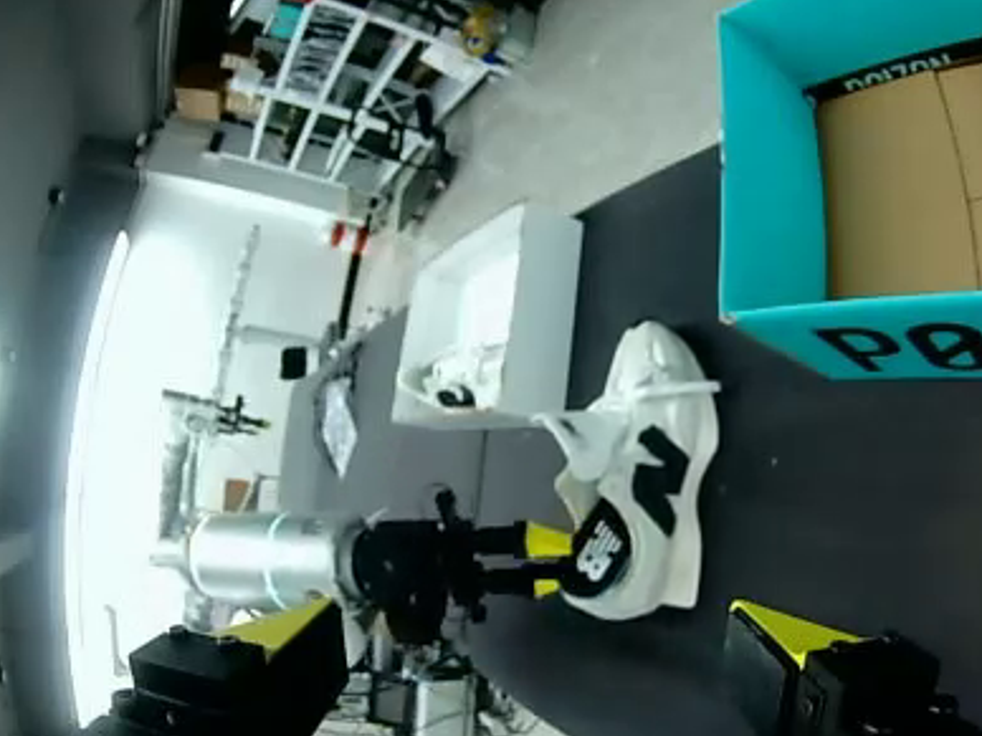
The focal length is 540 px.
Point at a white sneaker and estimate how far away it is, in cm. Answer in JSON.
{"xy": [644, 443], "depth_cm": 46.5}
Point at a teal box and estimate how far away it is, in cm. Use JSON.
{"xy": [856, 21], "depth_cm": 28.5}
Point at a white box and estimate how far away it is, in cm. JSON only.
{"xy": [469, 282], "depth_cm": 98.3}
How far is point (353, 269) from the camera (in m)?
4.974
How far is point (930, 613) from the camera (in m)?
0.292
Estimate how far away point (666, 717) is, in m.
0.470
